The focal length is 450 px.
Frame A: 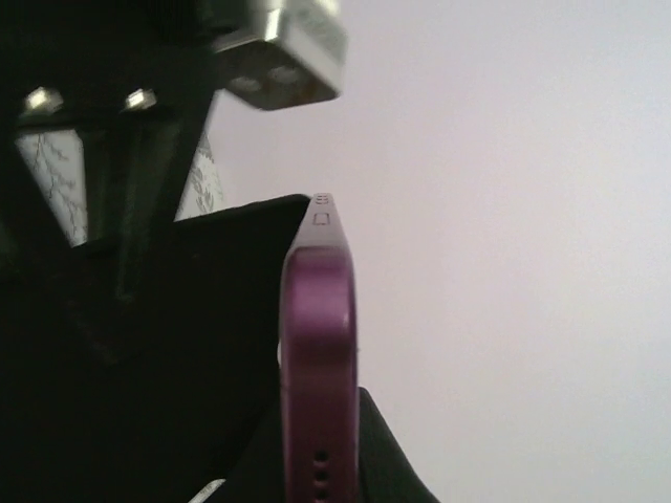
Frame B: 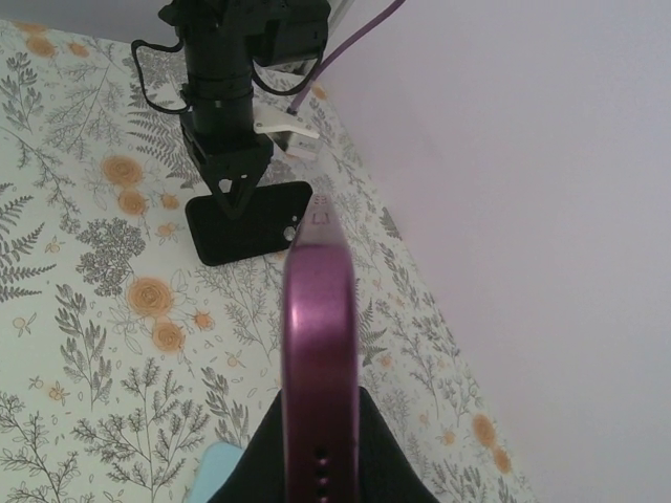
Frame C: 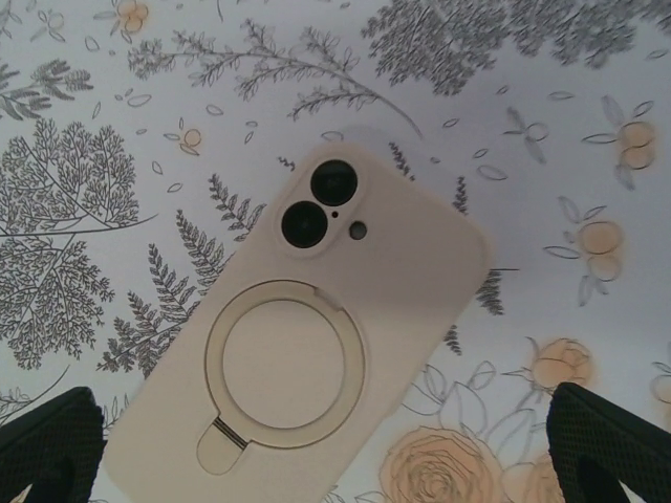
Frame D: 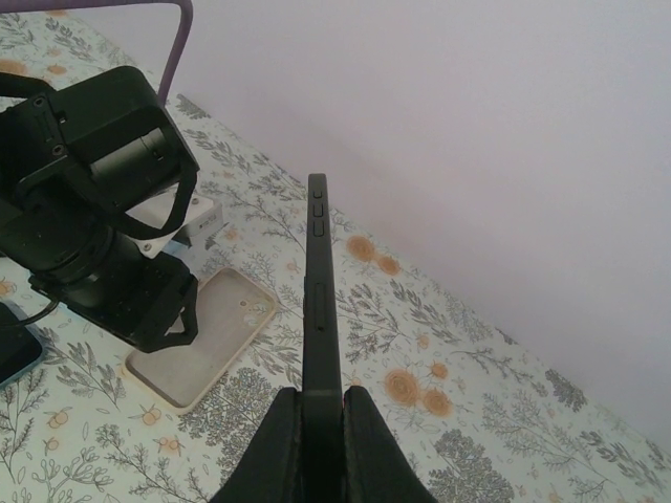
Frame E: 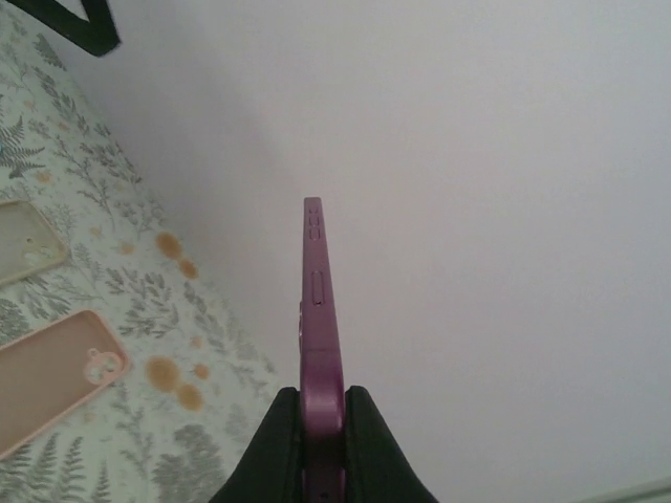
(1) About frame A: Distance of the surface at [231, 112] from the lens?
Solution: 58 cm.
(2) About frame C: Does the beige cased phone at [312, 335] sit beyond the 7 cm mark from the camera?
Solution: Yes.
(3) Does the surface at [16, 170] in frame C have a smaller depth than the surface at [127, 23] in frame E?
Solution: Yes.
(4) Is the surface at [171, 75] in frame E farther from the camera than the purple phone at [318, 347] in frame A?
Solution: Yes.
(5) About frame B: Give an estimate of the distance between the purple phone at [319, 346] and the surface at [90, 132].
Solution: 50 cm.
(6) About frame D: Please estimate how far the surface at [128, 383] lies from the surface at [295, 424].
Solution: 36 cm.
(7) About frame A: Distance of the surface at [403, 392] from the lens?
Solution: 52 cm.
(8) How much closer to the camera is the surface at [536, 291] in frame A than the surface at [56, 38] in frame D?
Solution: 14 cm.
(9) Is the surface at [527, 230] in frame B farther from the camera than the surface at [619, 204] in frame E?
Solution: Yes.
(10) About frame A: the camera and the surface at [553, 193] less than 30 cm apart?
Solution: No.
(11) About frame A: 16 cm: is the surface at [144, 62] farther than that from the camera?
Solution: No.
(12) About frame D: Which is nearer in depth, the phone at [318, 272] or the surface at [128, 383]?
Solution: The phone at [318, 272].
